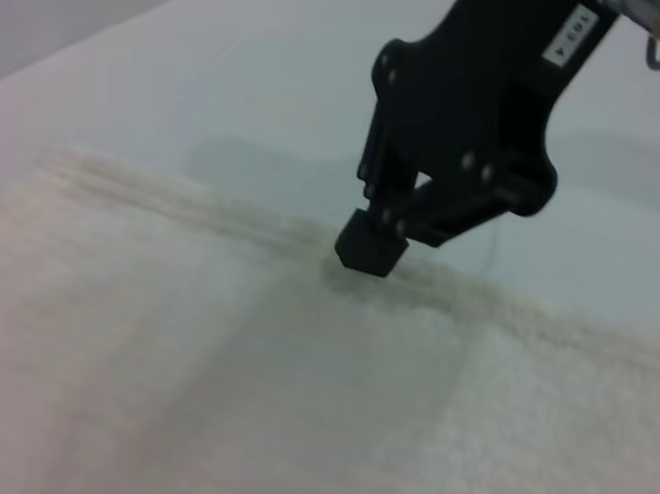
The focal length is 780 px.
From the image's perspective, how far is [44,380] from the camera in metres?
0.257

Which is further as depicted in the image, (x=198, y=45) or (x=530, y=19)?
(x=198, y=45)

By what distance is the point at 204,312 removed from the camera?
0.945 ft

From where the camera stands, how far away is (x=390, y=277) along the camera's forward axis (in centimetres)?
31.0

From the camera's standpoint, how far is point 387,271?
29.9cm

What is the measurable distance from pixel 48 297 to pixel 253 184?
11.0 centimetres

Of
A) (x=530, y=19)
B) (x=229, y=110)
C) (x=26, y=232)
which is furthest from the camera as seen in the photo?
(x=229, y=110)

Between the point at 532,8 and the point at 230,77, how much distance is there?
0.243 metres

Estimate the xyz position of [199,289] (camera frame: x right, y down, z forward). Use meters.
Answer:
(-0.050, 0.016, 0.298)

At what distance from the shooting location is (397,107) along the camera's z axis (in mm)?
265

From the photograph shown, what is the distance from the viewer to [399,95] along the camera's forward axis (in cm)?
26.5

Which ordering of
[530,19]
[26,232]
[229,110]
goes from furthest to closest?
[229,110], [26,232], [530,19]

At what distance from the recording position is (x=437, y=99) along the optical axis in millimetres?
253

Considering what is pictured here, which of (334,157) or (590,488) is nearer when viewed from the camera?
(590,488)

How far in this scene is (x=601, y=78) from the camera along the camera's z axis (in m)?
0.478

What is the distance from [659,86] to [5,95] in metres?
0.373

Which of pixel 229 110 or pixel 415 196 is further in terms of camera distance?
pixel 229 110

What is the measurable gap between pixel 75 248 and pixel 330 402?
0.413ft

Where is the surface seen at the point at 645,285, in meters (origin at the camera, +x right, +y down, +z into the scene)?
(0.128, 0.016, 0.320)

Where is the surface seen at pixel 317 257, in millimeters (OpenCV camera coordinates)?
(-5, 4, 317)

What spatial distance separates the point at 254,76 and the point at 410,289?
0.650 ft

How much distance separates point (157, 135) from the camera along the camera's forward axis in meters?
0.389

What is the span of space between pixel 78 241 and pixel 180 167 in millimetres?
70
